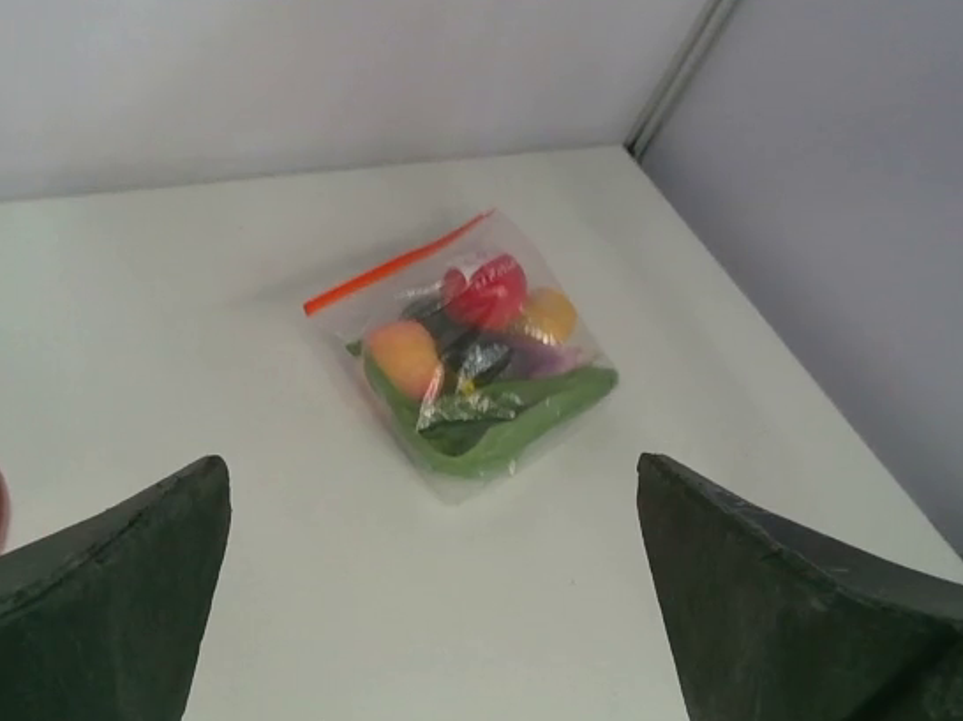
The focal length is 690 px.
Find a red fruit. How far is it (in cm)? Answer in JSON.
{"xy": [485, 293], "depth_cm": 59.3}
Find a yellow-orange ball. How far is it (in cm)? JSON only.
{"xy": [399, 346], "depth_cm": 58.3}
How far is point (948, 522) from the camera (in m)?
0.796
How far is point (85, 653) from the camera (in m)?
0.089
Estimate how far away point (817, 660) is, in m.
0.079
